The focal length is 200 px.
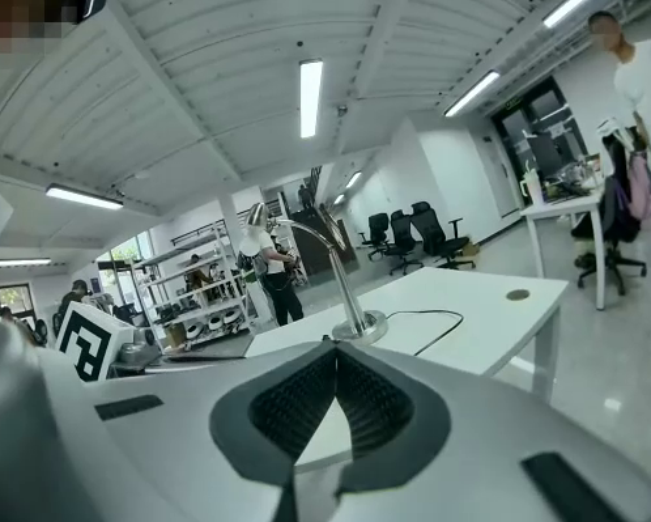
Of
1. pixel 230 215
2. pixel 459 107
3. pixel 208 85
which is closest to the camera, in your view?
pixel 208 85

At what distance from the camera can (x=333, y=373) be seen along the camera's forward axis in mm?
99

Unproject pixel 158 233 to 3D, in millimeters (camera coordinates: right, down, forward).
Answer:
(-4003, -598, 3968)

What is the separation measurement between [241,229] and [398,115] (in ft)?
11.87

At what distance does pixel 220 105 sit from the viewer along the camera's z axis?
5.654 ft

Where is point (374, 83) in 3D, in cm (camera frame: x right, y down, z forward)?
(63.8, -238.0, 203.3)

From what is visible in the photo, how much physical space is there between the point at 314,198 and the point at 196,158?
2.85 metres

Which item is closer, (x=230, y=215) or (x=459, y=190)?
(x=459, y=190)

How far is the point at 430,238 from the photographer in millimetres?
2587

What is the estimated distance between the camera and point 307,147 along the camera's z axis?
11.116 ft

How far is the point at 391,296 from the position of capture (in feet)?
2.28

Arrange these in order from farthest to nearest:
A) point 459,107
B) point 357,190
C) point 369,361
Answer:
point 357,190 → point 459,107 → point 369,361

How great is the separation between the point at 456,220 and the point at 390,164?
2184 millimetres

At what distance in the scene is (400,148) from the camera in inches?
135.01

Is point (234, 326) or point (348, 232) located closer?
point (234, 326)

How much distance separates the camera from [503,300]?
354mm

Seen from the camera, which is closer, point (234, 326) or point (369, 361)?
point (369, 361)

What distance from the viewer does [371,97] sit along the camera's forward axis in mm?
2320

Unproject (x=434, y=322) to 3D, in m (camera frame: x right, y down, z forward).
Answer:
(0.258, 0.149, 0.426)

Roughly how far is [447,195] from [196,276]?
472.6cm

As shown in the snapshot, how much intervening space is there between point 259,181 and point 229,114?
1655mm

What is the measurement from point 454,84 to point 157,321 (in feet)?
22.27

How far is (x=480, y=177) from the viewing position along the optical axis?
300.0 centimetres
